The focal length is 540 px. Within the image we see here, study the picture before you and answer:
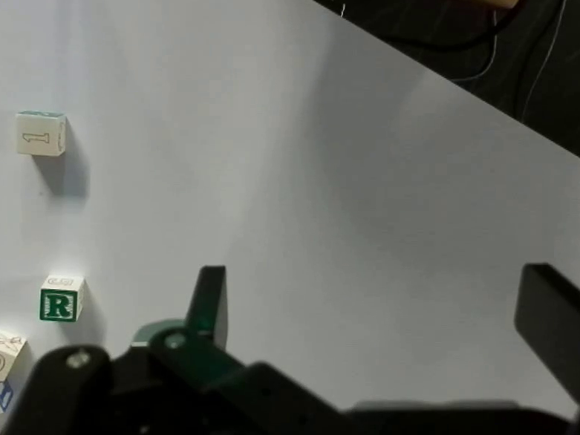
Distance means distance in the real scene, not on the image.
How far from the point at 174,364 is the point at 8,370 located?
1.423 feet

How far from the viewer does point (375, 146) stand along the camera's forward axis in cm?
49.1

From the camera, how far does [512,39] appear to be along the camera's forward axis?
137.1cm

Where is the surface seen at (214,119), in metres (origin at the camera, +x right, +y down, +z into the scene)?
(-0.064, -0.084, 0.464)

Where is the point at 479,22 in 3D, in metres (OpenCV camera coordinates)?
(0.462, -0.477, 1.353)

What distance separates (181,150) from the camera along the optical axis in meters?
0.468

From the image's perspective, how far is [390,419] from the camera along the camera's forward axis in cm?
9.5

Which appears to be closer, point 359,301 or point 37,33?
point 37,33

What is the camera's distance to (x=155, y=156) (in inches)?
18.34

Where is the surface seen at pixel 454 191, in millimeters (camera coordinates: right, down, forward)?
(153, -25, 514)

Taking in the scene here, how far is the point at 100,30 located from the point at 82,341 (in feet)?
0.911

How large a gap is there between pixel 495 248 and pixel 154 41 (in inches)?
14.49

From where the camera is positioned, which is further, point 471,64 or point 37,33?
point 471,64

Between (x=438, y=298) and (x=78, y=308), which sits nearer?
(x=78, y=308)

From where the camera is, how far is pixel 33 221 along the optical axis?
1.524 feet

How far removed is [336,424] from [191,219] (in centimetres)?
41.4

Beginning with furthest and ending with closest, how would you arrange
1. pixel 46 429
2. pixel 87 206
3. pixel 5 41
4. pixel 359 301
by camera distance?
pixel 359 301 > pixel 87 206 > pixel 5 41 > pixel 46 429

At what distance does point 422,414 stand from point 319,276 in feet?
1.392

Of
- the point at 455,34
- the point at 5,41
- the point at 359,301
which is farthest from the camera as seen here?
the point at 455,34

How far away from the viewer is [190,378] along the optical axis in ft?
0.336

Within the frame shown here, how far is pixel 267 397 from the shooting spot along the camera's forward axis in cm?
9.0

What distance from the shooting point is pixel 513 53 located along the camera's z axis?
138.0 cm

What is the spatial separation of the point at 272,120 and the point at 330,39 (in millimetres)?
83
